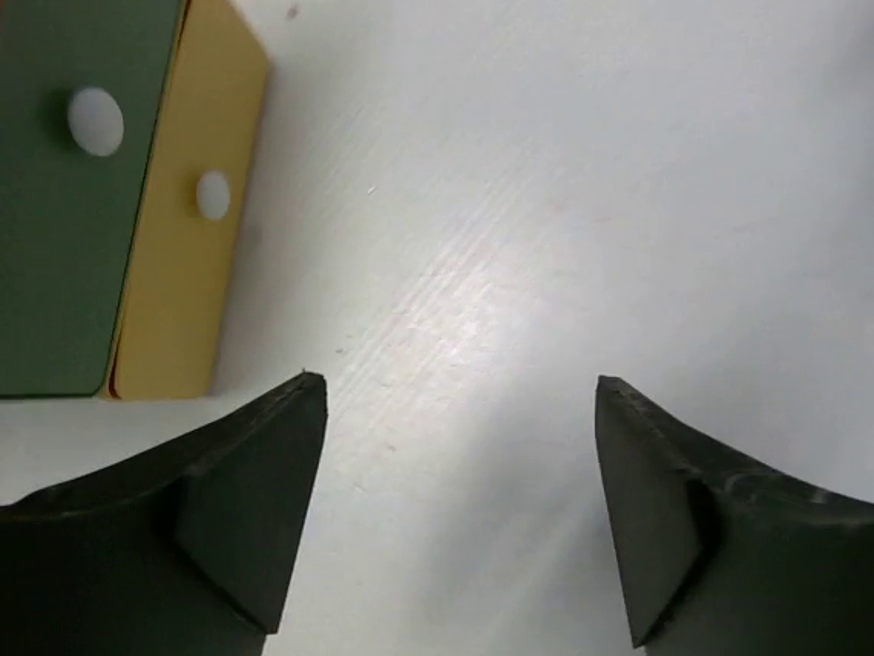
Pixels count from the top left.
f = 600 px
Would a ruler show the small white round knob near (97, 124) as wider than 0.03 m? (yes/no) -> no
